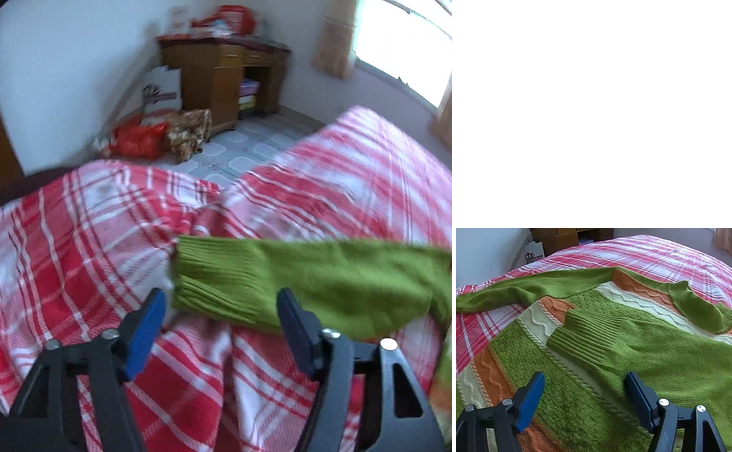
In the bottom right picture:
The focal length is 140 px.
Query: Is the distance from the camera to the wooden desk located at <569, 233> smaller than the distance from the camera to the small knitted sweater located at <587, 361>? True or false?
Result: False
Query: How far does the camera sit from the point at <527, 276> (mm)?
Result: 270 millimetres
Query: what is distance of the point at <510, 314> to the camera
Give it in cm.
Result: 19.5 centimetres
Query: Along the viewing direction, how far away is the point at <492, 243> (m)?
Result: 1.074 metres
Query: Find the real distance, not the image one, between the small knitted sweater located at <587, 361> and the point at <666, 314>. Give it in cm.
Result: 13.1 centimetres
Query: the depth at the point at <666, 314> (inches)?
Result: 6.9 inches
